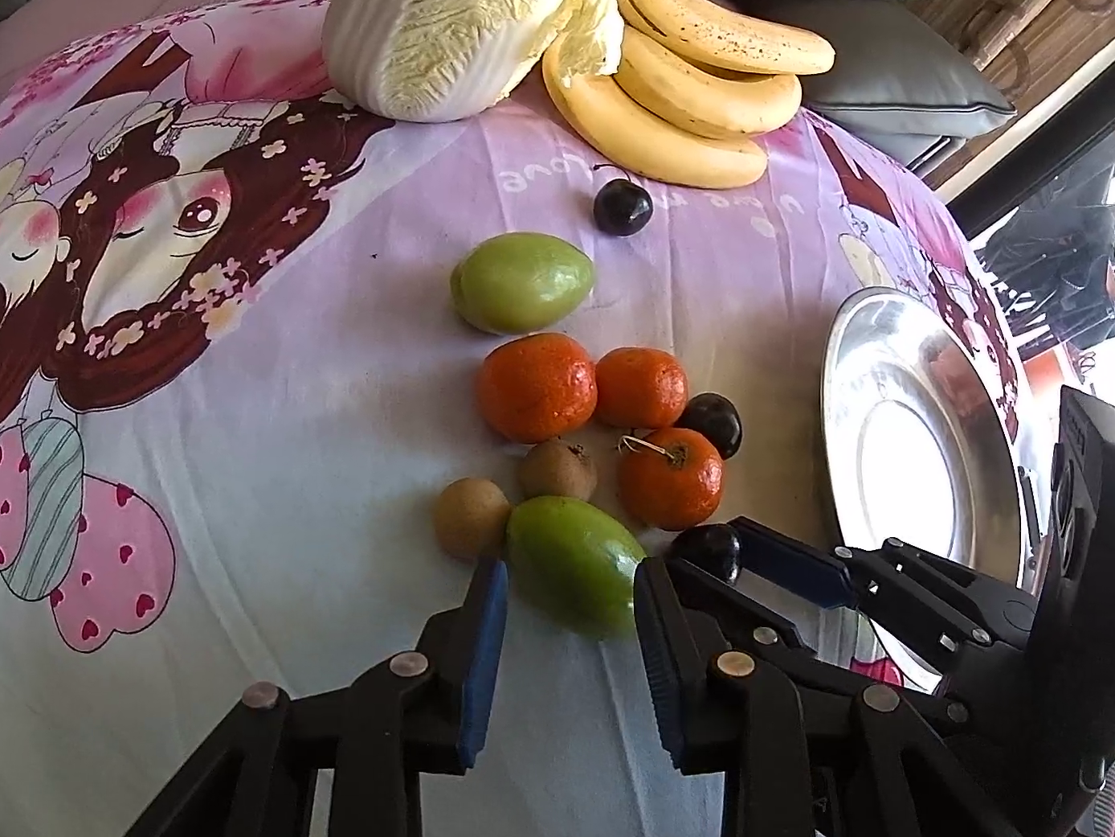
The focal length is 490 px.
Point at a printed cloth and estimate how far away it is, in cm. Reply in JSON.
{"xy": [248, 538], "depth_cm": 13.6}
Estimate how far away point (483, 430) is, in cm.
17.4
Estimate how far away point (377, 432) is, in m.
0.161
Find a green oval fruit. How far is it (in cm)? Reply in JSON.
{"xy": [577, 570], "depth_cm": 13.7}
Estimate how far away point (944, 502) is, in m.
0.255
